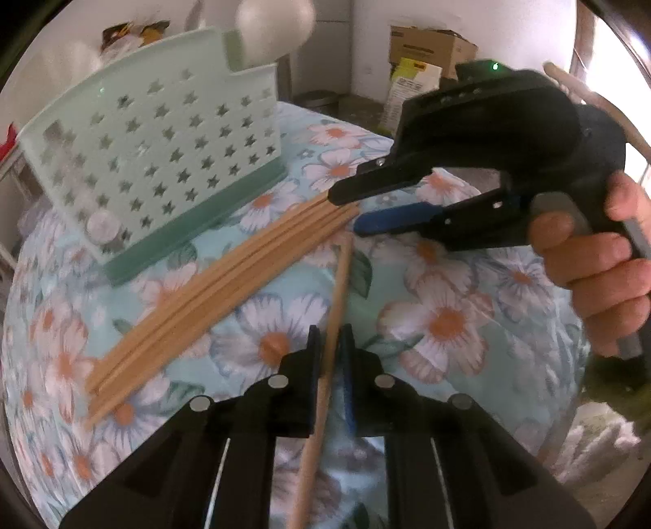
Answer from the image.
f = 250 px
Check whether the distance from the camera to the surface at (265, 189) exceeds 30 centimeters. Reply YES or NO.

NO.

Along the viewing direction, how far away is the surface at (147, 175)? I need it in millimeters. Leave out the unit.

102

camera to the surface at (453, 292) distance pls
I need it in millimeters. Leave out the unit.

125

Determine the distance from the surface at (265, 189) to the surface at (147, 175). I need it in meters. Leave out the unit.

0.09

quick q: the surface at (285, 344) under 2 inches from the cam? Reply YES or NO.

NO.

